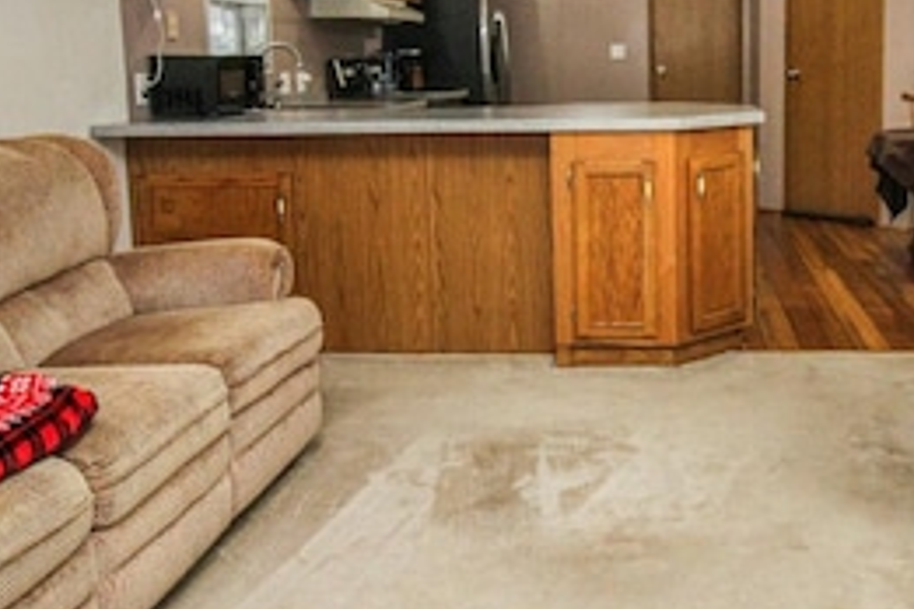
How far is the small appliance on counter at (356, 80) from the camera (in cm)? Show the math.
Edges: (324, 76), (393, 76)
Physical size ≈ 37.1 cm
Apparent size = 393 - 324 = 69 px
Focal length ≈ 1030 px
Depth = focal length * physical size / apparent size = 1030 * 37.1 / 69 = 553.8 cm
